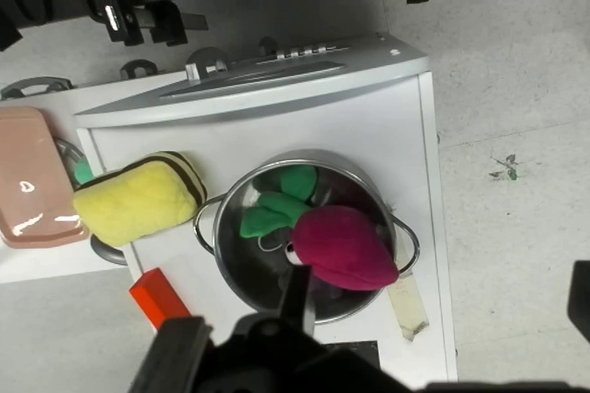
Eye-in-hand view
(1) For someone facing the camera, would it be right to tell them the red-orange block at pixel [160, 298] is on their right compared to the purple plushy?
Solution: yes
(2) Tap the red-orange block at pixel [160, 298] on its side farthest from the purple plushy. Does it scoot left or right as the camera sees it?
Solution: right
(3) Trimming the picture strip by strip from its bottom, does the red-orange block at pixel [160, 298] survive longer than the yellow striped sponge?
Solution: no
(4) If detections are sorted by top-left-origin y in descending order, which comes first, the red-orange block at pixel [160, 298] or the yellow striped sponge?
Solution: the red-orange block
